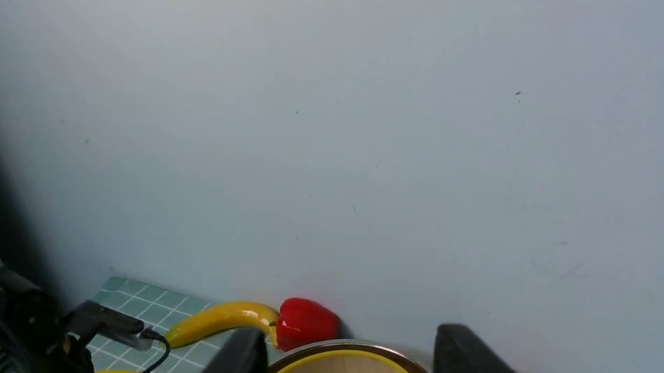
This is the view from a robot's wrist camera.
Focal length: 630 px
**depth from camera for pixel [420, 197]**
about 71.9 cm

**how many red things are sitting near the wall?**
just one

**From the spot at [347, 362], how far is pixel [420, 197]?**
about 21.8 cm

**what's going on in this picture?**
a robot's wrist camera looks toward a plain pale wall, with a yellow banana-shaped item, a shiny red item and the top of a round metal-rimmed object along the bottom.

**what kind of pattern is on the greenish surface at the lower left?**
it has a grid of light lines that makes squares, like tiles.

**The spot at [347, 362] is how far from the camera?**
about 74.9 cm

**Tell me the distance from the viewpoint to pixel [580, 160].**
about 60.4 cm

